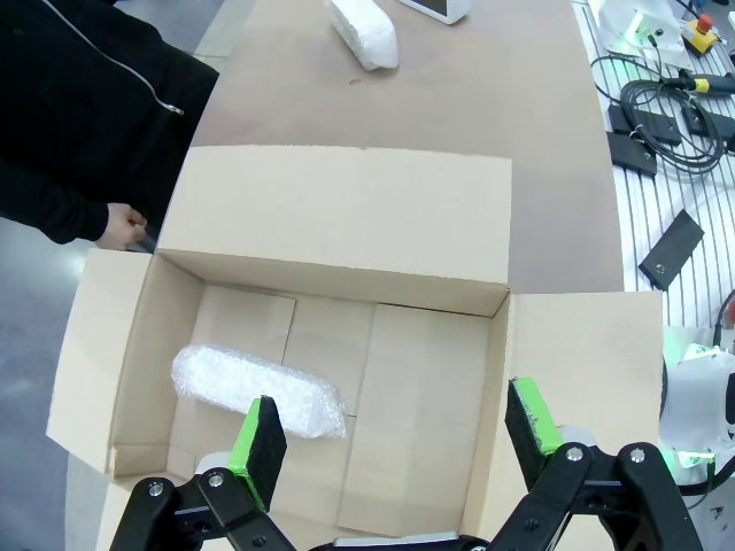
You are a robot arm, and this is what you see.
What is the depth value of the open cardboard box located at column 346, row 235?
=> 361 mm
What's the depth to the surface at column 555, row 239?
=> 444 mm
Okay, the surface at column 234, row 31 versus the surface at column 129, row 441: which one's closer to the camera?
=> the surface at column 129, row 441
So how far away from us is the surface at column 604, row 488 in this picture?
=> 83 mm
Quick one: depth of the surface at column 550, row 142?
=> 481 mm
